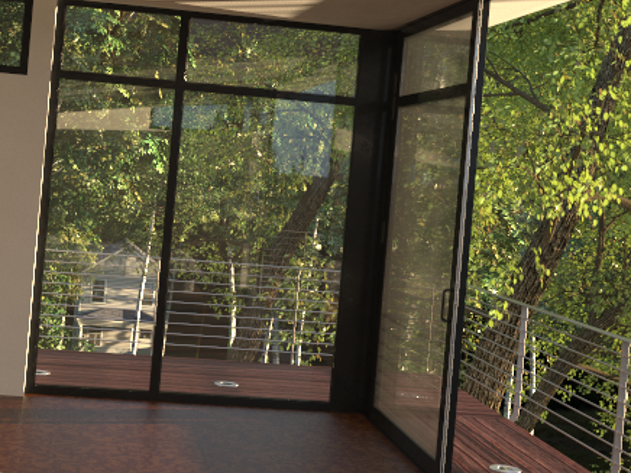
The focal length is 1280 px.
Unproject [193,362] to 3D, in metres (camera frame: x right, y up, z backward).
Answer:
(-0.78, -0.80, -8.18)

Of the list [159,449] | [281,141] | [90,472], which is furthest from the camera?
[281,141]

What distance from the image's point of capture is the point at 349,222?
27.2 feet

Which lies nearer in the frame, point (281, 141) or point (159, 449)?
point (159, 449)

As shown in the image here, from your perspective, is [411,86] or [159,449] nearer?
[159,449]

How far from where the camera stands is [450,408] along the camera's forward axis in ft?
21.6

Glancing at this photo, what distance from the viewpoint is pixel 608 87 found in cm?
1081

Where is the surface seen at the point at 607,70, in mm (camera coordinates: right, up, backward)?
(2901, 1661, -12764)

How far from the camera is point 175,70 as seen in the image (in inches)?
317

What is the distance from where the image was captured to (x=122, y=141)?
8018mm

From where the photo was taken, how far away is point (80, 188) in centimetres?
799

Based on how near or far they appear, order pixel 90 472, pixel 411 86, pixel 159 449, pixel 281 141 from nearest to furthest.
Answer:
pixel 90 472, pixel 159 449, pixel 411 86, pixel 281 141

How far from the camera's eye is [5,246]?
783 centimetres

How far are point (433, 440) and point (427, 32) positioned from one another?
92.3 inches

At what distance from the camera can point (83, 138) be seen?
7.98 metres

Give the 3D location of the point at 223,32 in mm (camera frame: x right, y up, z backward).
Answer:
(-586, 1300, -8078)

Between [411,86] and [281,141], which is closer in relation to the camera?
[411,86]

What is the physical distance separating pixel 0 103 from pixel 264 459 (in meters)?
2.76

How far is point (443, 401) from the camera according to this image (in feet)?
21.4

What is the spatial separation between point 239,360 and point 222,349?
14 cm

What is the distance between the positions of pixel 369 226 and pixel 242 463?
219cm

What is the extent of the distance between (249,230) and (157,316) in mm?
799

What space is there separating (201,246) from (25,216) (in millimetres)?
1123
